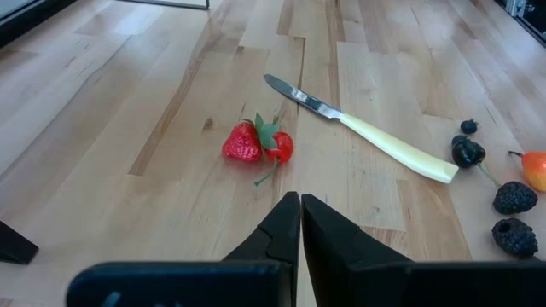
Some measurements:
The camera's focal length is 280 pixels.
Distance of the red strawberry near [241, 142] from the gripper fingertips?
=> 121 mm.
